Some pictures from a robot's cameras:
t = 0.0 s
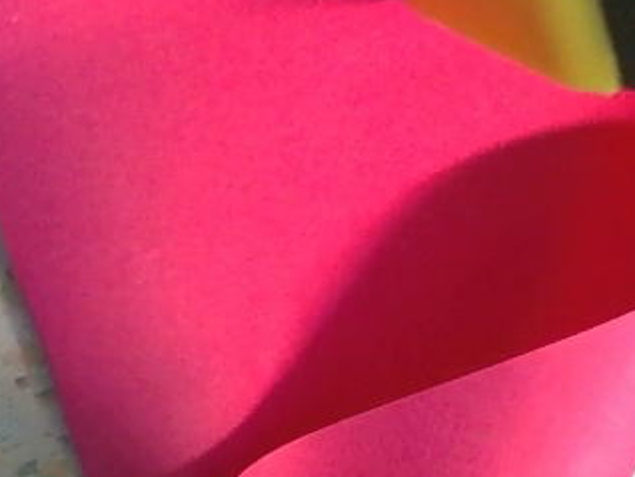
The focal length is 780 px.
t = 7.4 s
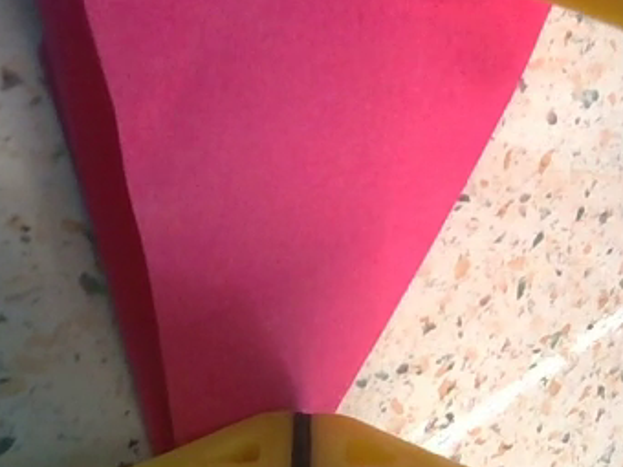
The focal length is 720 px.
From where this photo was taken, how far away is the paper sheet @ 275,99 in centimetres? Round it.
8 cm
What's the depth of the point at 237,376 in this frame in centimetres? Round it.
9 cm
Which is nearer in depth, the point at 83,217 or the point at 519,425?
the point at 83,217
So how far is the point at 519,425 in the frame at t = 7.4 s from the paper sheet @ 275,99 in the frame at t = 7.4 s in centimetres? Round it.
8 cm
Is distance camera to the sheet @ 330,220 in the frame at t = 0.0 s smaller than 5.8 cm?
no
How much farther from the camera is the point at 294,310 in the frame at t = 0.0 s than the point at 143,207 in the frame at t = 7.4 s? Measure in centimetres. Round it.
2 cm
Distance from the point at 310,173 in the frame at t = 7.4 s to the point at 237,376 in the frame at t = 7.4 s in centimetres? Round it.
3 cm
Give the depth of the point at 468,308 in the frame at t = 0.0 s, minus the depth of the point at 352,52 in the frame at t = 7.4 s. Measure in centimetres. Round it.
3 cm
